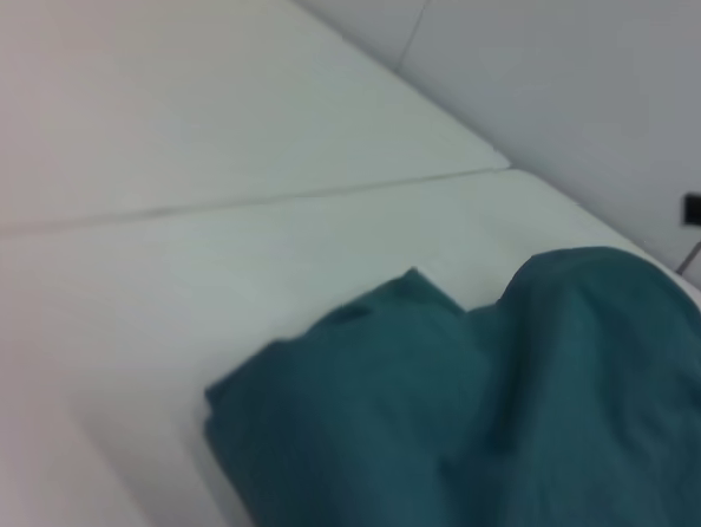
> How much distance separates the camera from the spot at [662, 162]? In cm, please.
about 69.6 centimeters
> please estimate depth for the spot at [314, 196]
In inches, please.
about 20.0 inches
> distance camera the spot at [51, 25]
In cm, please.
about 55.3 centimeters
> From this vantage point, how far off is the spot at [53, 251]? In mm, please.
about 341 millimeters
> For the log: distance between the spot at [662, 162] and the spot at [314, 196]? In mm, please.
about 377 millimeters
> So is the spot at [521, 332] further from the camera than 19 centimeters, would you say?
yes
